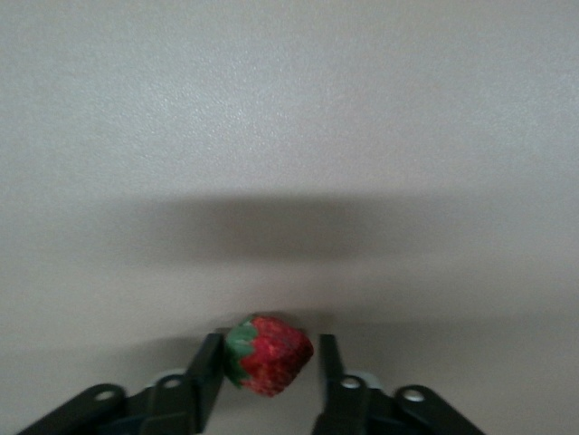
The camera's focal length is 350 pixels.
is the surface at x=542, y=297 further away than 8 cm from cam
yes
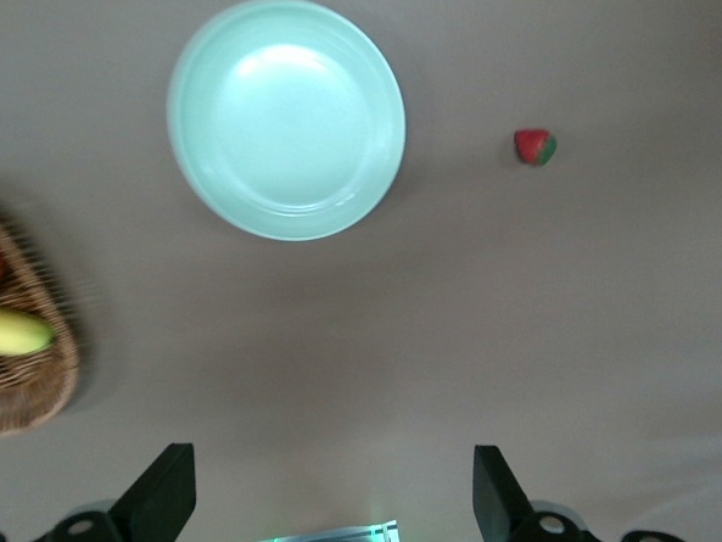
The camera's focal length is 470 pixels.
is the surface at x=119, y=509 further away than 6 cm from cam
yes
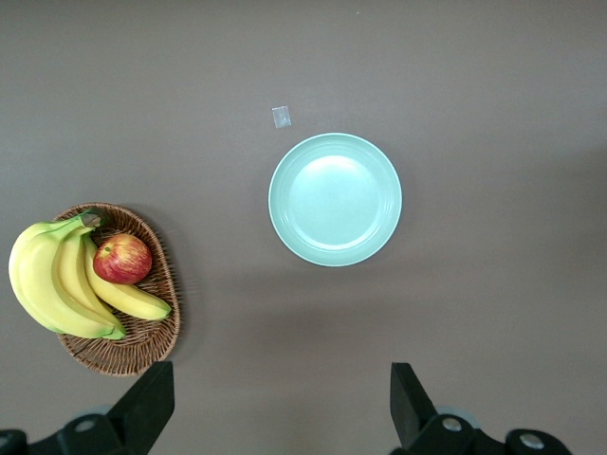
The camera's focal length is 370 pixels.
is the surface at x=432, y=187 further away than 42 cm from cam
yes
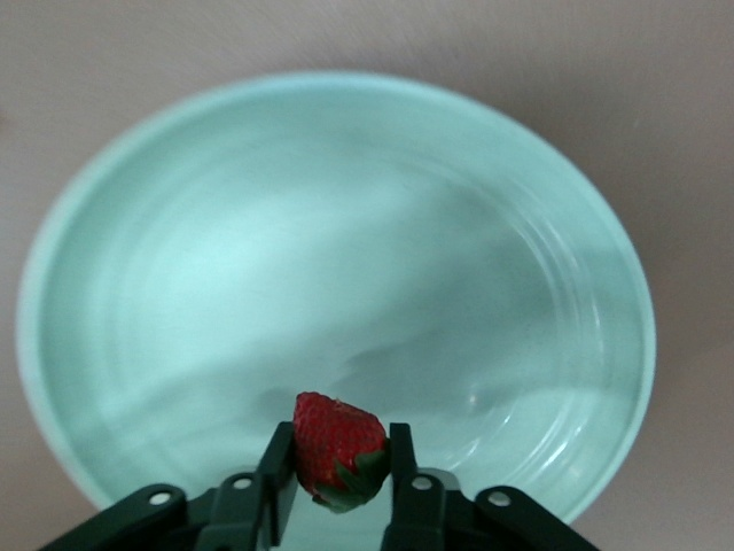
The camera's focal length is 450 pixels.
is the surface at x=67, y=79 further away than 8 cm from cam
yes
